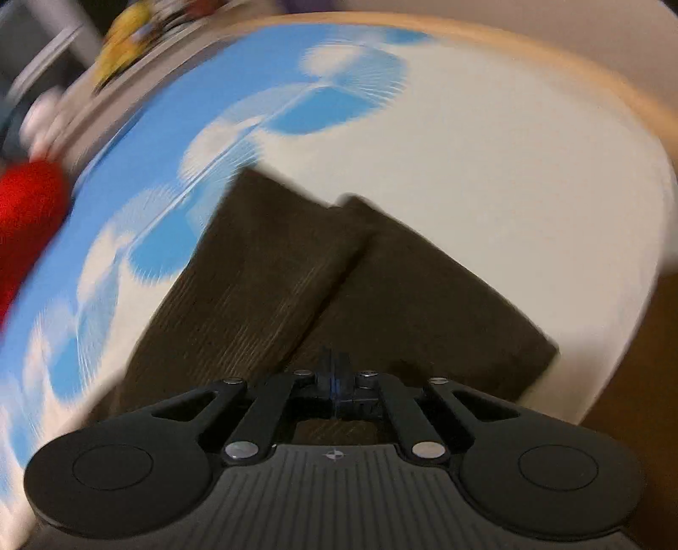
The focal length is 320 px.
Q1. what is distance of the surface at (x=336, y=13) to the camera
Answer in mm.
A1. 574 mm

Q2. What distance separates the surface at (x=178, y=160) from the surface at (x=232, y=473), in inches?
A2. 22.7 in

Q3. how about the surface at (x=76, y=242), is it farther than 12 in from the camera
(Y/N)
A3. Y

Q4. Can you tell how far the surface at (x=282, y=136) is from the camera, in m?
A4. 0.411 m

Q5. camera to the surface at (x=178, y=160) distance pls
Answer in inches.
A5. 19.3 in

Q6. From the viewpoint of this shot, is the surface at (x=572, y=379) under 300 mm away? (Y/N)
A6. Y

